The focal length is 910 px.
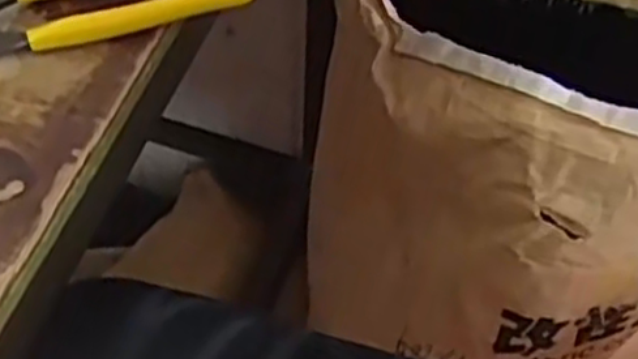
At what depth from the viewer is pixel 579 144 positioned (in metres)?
0.575

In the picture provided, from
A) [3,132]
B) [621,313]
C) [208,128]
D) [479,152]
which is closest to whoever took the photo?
[3,132]

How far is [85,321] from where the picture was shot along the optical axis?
1.343 ft

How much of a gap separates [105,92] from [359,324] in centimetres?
45.5

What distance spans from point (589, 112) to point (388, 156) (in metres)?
0.191

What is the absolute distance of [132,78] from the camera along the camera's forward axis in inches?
16.53

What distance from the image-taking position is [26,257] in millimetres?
369

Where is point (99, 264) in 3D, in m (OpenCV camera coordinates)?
(-0.271, 0.105, 1.119)

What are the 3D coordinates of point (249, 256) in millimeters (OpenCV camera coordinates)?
(-81, 90, 1059)

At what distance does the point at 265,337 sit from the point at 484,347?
342 millimetres

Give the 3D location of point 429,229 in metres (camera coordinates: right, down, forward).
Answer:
(0.087, 0.039, 0.712)

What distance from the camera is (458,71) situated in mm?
620

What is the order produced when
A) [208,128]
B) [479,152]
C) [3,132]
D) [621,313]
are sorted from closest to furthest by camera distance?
[3,132], [479,152], [621,313], [208,128]

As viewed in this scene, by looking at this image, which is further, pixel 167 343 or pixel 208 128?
pixel 208 128

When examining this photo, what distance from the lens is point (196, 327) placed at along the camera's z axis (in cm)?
41.4

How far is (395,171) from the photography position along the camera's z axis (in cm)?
72.2

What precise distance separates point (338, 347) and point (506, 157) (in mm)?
226

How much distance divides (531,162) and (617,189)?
56 millimetres

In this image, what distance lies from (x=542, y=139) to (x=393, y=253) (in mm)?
212

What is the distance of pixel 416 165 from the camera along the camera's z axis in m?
0.699

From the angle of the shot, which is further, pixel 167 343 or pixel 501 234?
pixel 501 234

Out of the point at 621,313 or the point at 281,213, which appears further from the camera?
the point at 281,213

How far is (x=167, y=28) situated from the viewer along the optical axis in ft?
1.422
